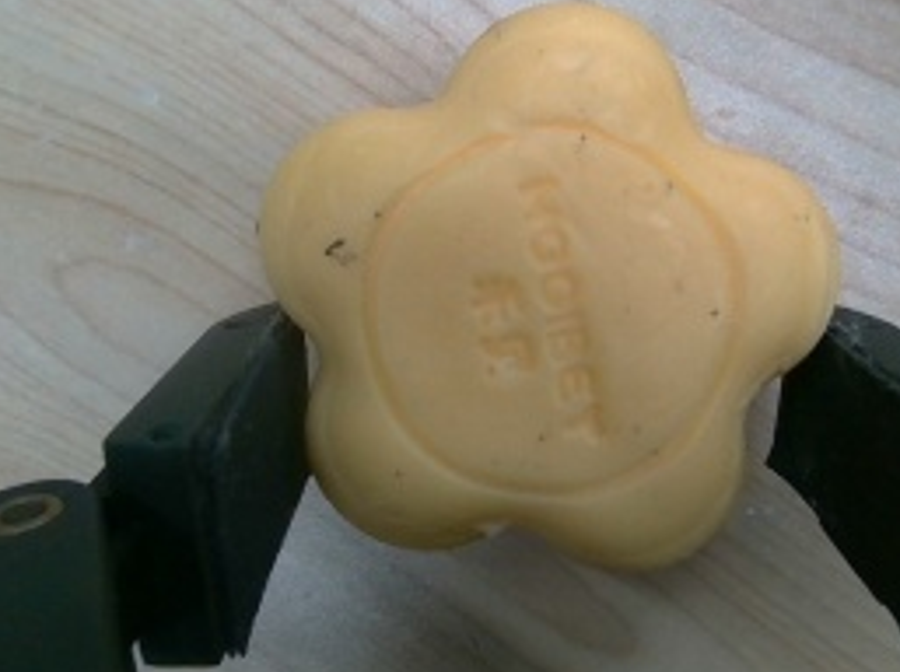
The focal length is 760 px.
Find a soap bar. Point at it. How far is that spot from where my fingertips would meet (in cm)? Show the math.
Where the fingertips would meet: pixel (563, 372), depth: about 11.2 cm
Soap bar: pixel (551, 271), depth: about 6.8 cm
Ahead = object depth - fingertip depth = 6.8 - 11.2 = -4.4 cm
Right of the fingertips: about -0.5 cm
Down from the fingertips: about -1.2 cm
Straight-line distance = sqrt(ahead^2 + right^2 + down^2) = sqrt((-4.4)^2 + (-0.5)^2 + (-1.2)^2) = 4.6 cm
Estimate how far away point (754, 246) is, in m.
0.070
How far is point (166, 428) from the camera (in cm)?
6.6
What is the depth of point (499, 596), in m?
0.118
